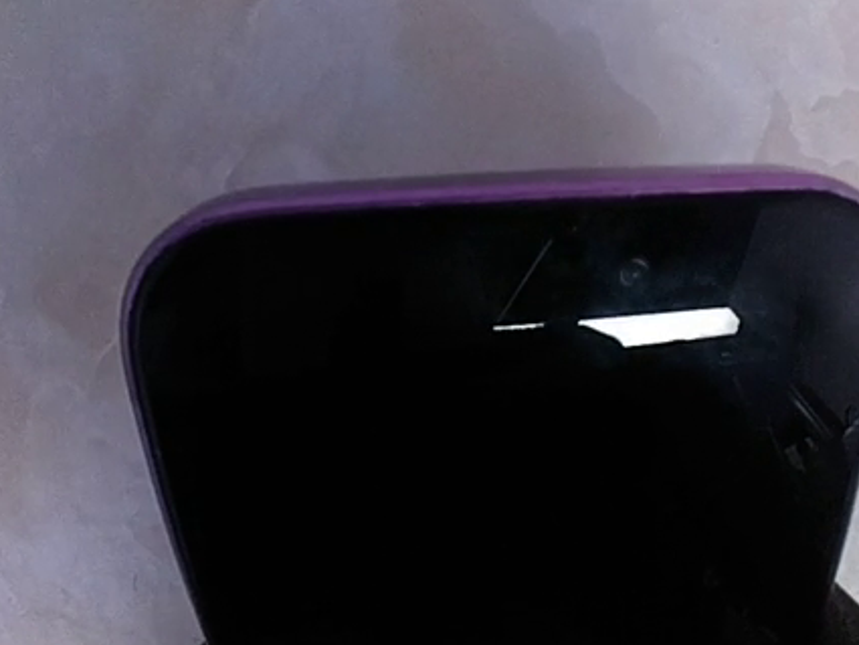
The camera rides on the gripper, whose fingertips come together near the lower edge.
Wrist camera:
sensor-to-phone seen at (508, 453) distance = 3 inches.
